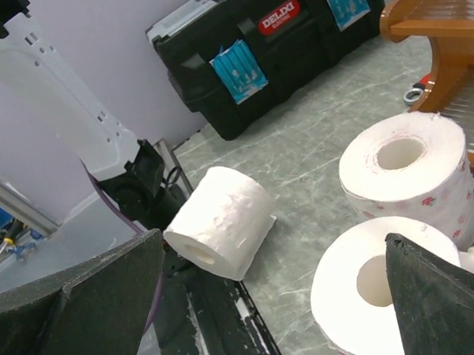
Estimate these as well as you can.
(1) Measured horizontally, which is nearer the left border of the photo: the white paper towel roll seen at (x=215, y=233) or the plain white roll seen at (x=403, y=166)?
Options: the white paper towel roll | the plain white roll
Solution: the white paper towel roll
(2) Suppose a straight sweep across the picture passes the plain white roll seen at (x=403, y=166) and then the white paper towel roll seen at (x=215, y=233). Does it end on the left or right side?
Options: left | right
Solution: left
